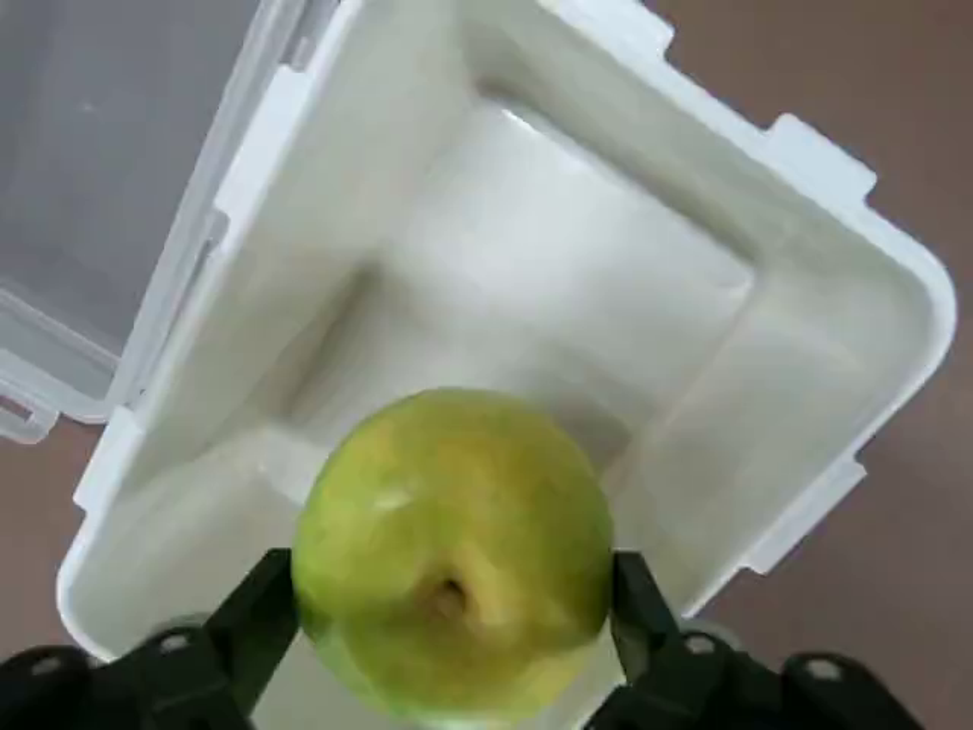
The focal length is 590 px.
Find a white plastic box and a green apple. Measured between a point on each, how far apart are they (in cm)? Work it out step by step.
White plastic box: at (850, 306), depth ≈ 15.3 cm
Green apple: at (450, 551), depth ≈ 11.9 cm
Offset across the image ≈ 11.5 cm
Depth offset = 15.3 - 11.9 = 3.4 cm
Straight-line distance = √(offset across the image² + depth offset²) = √(11.5² + 3.4²) = 12.0 cm
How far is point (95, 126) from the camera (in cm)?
23.4
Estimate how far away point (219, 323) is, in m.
0.155
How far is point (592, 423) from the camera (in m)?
0.241
